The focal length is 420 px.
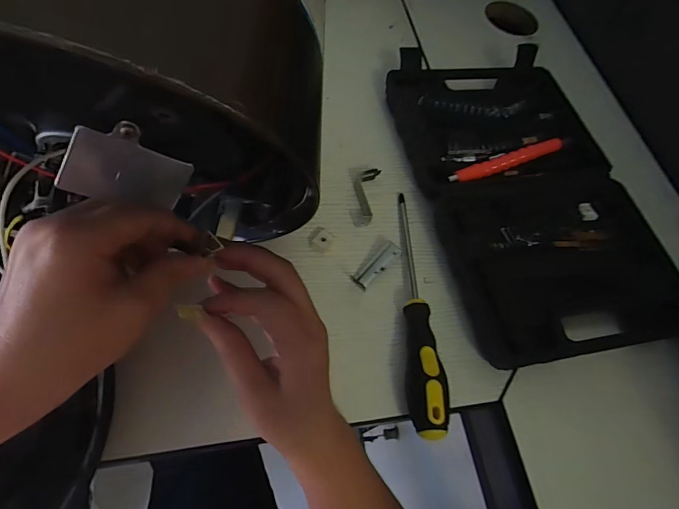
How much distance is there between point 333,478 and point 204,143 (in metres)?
0.224

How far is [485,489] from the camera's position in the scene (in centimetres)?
43.6

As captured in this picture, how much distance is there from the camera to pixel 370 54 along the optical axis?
19.71 inches

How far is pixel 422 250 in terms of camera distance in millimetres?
396

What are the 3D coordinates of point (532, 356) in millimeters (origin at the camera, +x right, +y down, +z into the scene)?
(155, 82, 343)

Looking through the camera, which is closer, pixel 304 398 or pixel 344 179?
pixel 304 398

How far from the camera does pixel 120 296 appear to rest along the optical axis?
190mm

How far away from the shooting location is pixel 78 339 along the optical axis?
0.586 feet

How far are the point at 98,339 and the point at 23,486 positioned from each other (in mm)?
155

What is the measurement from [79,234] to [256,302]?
9.9cm

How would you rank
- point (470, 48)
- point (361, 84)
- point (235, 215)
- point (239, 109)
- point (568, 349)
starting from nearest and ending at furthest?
point (239, 109), point (235, 215), point (568, 349), point (361, 84), point (470, 48)

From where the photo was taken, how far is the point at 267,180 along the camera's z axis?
11.19 inches

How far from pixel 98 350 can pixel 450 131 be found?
0.391 meters

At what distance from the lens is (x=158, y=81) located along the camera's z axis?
13.3 cm

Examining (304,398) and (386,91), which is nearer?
(304,398)

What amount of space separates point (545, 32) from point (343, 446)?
67.7cm

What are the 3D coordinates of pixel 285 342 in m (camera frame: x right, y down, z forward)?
(-0.031, 0.050, 0.238)

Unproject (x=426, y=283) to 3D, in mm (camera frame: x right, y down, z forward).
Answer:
(78, 27, 381)

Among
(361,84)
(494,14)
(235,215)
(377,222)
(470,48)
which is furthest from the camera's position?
(494,14)

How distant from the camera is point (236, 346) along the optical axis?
24.7 cm

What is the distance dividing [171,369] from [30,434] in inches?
3.64

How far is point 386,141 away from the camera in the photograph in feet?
1.483

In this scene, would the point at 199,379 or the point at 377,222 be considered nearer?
the point at 199,379
